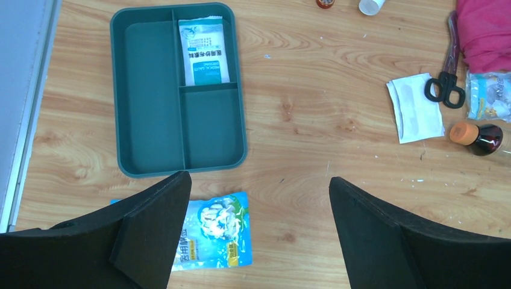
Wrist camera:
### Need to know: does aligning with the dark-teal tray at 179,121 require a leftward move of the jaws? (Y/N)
Y

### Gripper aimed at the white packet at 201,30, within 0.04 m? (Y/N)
N

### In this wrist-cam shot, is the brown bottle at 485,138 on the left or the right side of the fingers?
Right, I think.

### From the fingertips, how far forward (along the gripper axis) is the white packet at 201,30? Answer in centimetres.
It's 27 cm.

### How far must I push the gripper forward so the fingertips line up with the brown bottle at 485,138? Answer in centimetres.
I'd say 14 cm.

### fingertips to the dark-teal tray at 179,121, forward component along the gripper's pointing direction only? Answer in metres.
Around 0.16 m to go.

